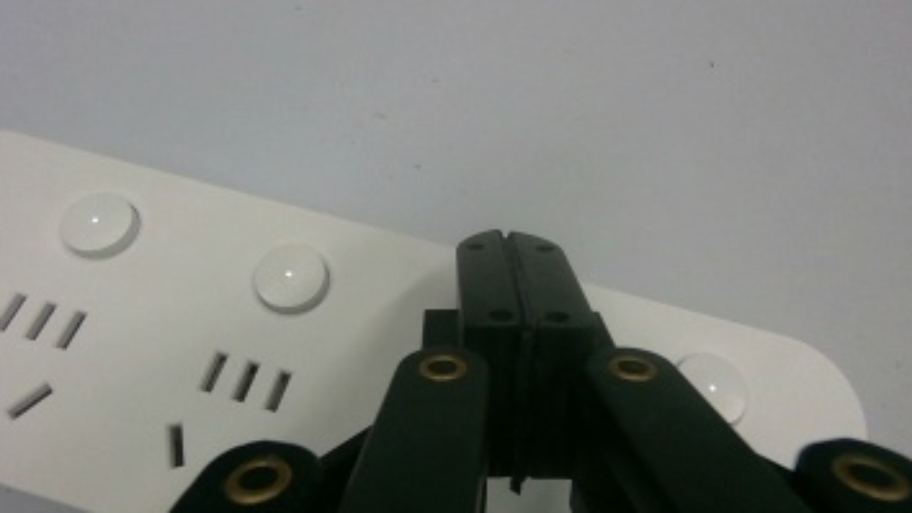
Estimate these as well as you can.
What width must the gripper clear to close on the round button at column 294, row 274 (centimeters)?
1.5 cm
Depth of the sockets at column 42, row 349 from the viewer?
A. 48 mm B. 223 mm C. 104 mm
C
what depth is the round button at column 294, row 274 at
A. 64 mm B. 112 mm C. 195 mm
B
